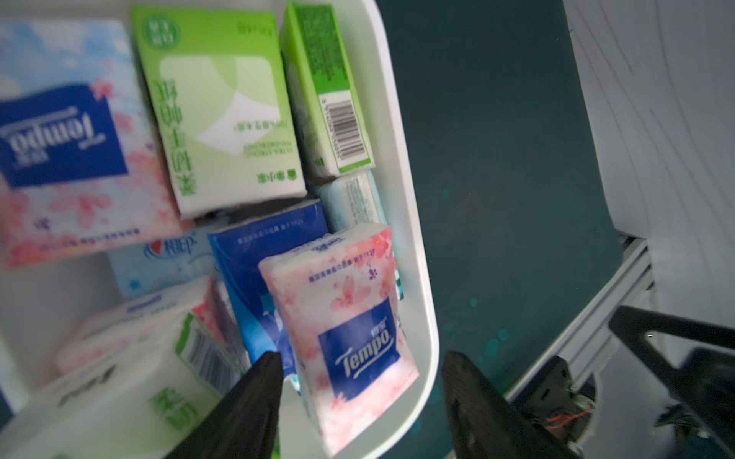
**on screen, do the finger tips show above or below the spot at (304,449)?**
above

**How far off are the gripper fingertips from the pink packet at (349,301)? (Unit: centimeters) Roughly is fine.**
2

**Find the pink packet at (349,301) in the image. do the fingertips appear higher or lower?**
lower

